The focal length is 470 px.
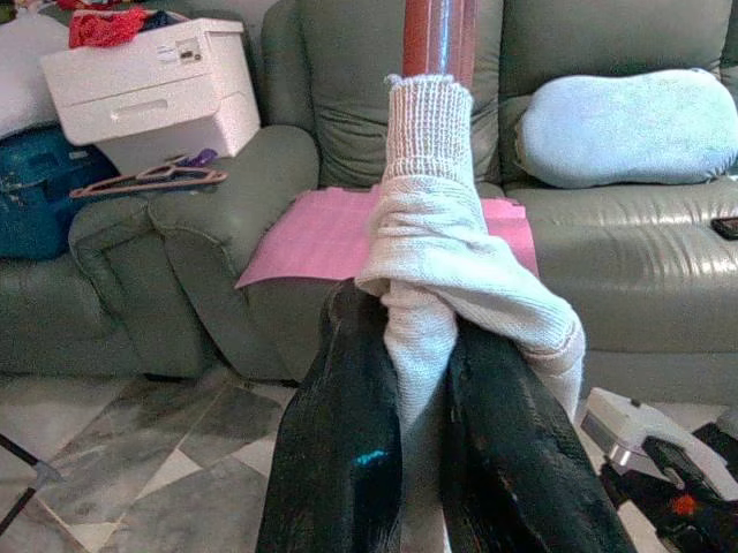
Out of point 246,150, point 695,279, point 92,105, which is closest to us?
point 695,279

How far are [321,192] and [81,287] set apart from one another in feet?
1.96

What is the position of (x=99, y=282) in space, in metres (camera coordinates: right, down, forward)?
(-0.621, 0.017, 1.052)

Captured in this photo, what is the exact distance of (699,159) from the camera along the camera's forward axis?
39.93 inches

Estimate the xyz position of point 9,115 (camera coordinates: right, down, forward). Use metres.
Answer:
(-0.761, -0.335, 0.970)

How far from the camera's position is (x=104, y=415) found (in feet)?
3.89

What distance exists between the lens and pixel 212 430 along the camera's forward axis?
111.3 cm

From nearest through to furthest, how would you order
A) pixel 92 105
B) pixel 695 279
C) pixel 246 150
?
1. pixel 695 279
2. pixel 92 105
3. pixel 246 150

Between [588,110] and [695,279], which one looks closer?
[695,279]

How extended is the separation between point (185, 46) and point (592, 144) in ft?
2.97

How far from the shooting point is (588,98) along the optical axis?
1.07 meters

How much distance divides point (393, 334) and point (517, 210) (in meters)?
1.00

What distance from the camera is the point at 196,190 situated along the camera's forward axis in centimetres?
98.9

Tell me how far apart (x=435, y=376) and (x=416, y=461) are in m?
0.01

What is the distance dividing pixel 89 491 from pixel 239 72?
3.400 ft

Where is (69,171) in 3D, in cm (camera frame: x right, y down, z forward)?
(-67.6, -23.3, 103.0)

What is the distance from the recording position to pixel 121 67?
949 millimetres

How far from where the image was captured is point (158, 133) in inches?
39.50

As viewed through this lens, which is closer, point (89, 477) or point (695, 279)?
point (695, 279)

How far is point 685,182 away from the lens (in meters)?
1.04

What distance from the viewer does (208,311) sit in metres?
1.09

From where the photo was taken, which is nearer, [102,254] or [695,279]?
[695,279]

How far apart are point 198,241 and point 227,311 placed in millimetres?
185
